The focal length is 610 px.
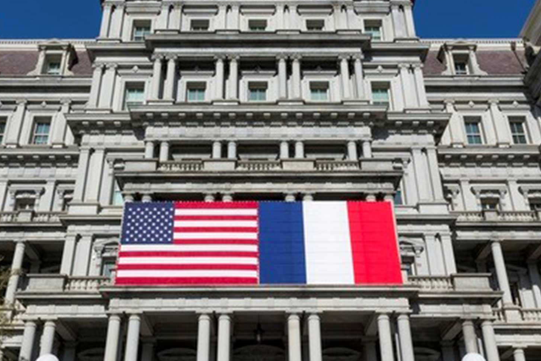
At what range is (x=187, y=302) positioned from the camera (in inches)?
936

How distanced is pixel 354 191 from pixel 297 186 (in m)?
2.58

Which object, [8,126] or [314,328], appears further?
[8,126]

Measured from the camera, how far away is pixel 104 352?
25996mm

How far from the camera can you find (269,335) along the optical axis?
85.9ft

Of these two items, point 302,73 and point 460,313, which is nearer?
point 460,313

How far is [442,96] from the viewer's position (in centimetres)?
3876

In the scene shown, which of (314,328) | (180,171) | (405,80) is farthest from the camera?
(405,80)

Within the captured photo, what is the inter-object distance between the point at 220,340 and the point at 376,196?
31.3 ft

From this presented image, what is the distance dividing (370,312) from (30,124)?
24.3m

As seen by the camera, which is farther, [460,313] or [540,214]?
[540,214]

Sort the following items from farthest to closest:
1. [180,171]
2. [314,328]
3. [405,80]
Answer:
[405,80] → [180,171] → [314,328]

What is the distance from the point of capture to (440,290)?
81.2 feet

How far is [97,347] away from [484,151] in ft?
77.7

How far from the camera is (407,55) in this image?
35.0 m

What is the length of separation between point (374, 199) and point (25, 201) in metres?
20.0

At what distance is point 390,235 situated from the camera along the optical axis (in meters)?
25.4

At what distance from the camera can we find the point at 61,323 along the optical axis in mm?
24889

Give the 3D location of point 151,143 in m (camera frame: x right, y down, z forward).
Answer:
(-5.88, -1.82, 30.12)

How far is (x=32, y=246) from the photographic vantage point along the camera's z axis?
31.7 meters

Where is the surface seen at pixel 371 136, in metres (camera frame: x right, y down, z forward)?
(5.17, -2.27, 31.33)

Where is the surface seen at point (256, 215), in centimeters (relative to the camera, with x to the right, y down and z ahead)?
(-59, 147, 2574)

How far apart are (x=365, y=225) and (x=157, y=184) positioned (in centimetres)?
947
